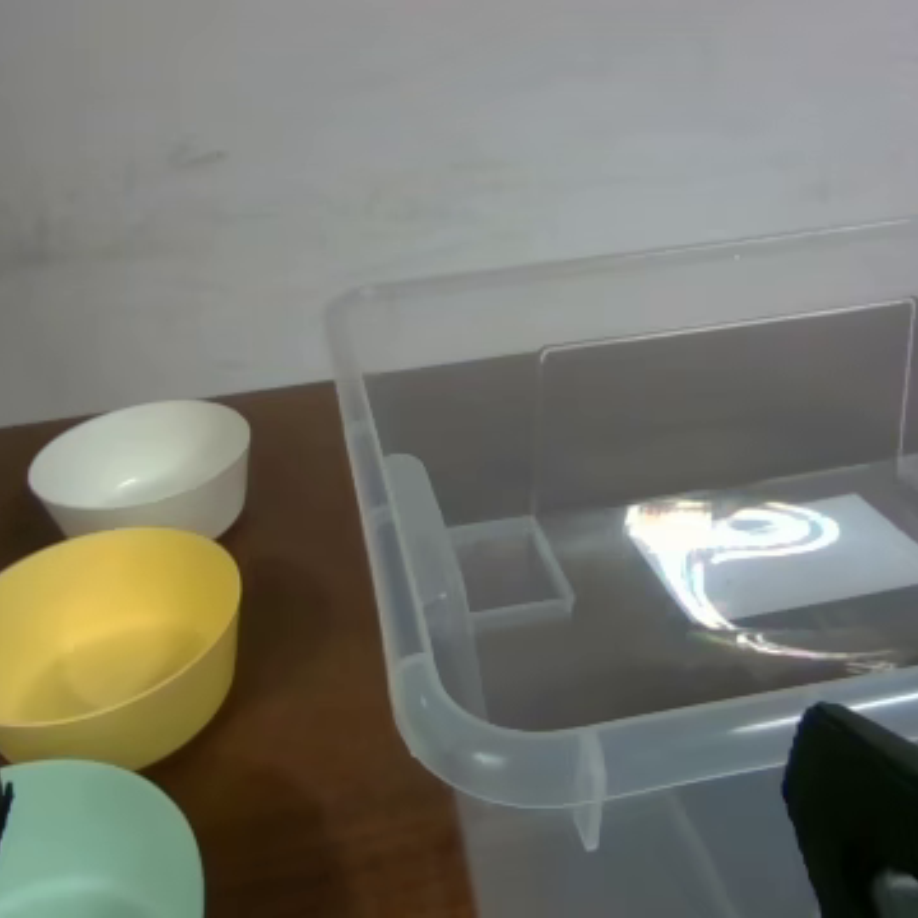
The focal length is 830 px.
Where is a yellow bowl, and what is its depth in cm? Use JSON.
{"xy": [85, 648], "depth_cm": 37.3}
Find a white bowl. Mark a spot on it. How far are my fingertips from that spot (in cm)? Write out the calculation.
Where the fingertips would meet: pixel (395, 754), depth ≈ 9.5 cm
White bowl: pixel (141, 467), depth ≈ 49.9 cm
Ahead = object depth − fingertip depth = 49.9 − 9.5 = 40.4 cm
Right of the fingertips ≈ -15.7 cm
Down from the fingertips ≈ -3.0 cm
Total distance = √(ahead² + right² + down²) = √(40.4² + (-15.7)² + (-3.0)²) = 43.4 cm
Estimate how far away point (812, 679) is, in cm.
32.4
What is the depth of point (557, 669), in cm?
34.5
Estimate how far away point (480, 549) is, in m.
0.421
